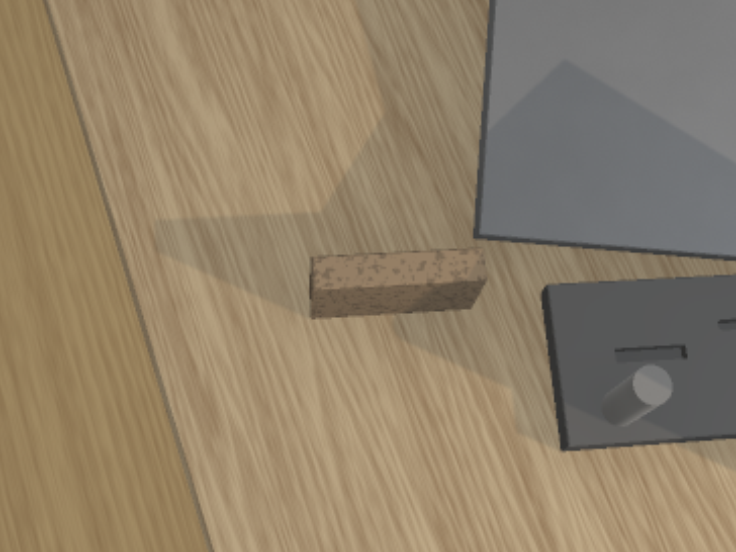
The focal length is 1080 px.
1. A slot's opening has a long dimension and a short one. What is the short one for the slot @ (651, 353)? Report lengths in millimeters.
5
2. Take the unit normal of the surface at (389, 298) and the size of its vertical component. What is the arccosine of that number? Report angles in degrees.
90
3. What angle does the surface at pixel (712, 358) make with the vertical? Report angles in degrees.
90
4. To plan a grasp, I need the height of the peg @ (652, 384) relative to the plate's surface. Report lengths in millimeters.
40
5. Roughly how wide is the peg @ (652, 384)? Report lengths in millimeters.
13
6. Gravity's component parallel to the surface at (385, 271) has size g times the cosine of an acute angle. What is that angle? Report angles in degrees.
89
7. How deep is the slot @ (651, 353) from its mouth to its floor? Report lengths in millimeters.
5
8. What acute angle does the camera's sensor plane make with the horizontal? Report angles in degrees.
18
